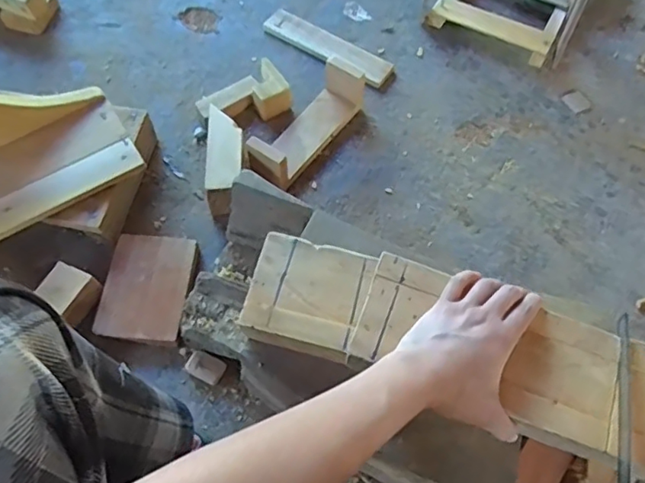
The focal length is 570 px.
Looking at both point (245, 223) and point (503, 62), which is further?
point (503, 62)

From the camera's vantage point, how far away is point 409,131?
0.902 m

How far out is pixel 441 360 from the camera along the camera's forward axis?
429 millimetres

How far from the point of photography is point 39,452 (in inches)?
9.56

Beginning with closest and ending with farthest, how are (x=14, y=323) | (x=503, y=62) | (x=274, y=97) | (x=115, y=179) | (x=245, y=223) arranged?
(x=14, y=323), (x=245, y=223), (x=115, y=179), (x=274, y=97), (x=503, y=62)

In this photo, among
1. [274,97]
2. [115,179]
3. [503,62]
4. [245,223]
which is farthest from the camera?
[503,62]

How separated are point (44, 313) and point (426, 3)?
36.99 inches

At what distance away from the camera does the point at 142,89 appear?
0.926 meters

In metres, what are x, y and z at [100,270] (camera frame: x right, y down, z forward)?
(-0.301, 0.040, 0.768)

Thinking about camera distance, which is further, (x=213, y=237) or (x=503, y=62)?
(x=503, y=62)

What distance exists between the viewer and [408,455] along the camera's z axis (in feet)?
1.661

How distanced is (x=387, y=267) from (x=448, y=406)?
13.7 cm

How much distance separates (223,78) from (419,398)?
2.337 ft

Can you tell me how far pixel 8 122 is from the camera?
739 mm

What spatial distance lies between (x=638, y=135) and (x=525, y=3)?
31.4cm

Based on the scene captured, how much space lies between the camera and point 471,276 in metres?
0.504

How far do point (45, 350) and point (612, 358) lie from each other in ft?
1.440

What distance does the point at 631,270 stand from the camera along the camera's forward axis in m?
0.793

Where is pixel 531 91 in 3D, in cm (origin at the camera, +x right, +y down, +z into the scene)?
(34.9, -25.1, 95.0)

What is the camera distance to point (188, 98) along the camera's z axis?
3.057 ft

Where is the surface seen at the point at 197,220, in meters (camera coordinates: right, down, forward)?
(-0.180, -0.030, 0.820)

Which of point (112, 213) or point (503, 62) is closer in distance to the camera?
point (112, 213)

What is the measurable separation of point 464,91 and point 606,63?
10.76 inches
